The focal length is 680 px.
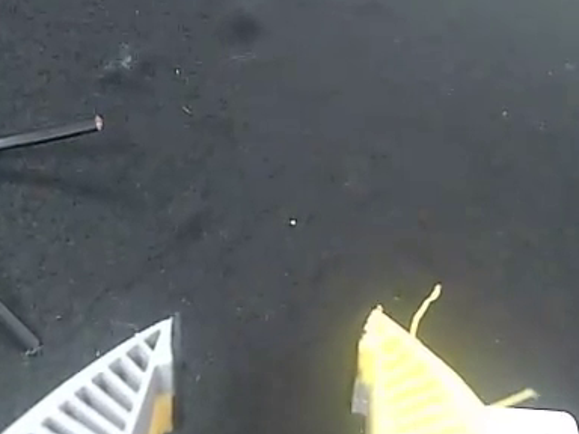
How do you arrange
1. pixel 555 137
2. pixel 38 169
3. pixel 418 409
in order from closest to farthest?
pixel 418 409 < pixel 38 169 < pixel 555 137

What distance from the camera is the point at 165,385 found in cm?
11.0

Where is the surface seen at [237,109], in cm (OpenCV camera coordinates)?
(-2.2, -4.6, 29.3)

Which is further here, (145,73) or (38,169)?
(145,73)

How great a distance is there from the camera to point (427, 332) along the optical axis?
24.6 cm

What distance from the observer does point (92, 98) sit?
0.278 m

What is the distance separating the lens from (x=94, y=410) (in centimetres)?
9.9

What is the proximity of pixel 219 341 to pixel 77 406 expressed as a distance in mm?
128

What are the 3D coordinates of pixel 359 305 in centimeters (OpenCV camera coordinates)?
(2.5, 3.2, 24.6)

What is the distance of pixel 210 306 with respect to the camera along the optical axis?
9.08 inches

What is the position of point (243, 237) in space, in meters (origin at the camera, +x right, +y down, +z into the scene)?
(-0.017, 0.008, 0.252)

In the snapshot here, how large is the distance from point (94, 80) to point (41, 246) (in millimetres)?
86

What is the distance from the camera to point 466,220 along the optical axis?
0.284m

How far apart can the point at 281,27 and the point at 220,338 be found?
17.1 centimetres

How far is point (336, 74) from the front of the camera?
0.321 metres

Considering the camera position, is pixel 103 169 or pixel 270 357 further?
pixel 103 169

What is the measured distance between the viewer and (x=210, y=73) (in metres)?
0.303

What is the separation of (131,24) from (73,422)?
0.250 meters

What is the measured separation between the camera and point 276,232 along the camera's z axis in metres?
0.257

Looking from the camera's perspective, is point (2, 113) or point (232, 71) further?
point (232, 71)

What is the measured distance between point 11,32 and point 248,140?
11.2cm

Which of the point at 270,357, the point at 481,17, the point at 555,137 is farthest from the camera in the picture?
the point at 481,17

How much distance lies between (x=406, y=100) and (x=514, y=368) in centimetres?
13.3
